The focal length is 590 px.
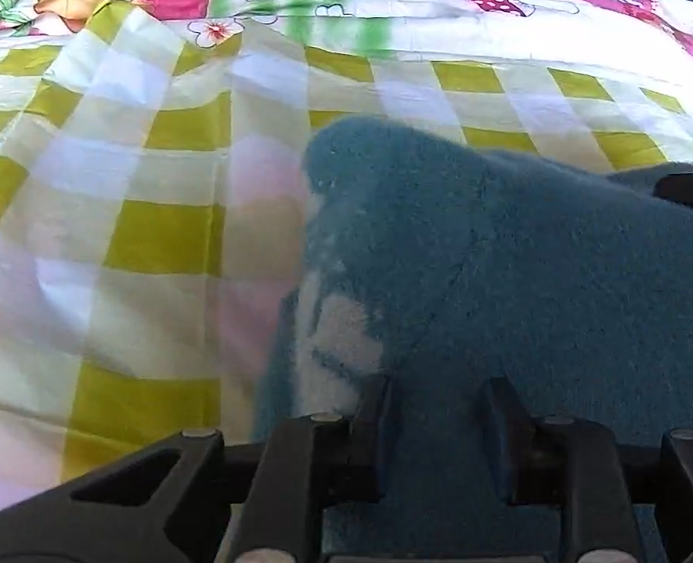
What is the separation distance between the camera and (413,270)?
6.13 inches

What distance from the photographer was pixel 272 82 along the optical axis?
40.6cm

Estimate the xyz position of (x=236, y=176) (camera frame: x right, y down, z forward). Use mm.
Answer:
(-61, -56, 313)

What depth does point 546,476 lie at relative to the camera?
94 millimetres

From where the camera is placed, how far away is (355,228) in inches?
6.45

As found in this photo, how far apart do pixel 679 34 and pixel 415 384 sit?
963mm

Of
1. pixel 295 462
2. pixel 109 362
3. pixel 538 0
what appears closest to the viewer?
pixel 295 462

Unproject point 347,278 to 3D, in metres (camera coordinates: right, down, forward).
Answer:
(0.000, -0.001, 0.156)

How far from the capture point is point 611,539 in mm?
62

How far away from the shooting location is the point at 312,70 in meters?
0.429

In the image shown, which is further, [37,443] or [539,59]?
[539,59]

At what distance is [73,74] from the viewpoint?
0.355m

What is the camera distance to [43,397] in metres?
0.181

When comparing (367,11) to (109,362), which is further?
(367,11)

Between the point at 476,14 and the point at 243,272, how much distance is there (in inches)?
16.35

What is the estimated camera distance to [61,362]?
195mm

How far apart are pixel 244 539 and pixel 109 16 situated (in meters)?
0.422

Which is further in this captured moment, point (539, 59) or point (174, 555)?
point (539, 59)

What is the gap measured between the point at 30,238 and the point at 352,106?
0.784ft

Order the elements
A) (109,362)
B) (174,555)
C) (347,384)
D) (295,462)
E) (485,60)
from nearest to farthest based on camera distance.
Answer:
(174,555), (295,462), (347,384), (109,362), (485,60)

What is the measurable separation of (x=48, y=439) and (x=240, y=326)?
9.1 cm

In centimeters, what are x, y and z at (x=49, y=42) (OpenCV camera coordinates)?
(-26.5, -19.9, 43.0)

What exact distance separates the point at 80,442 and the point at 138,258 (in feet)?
0.320
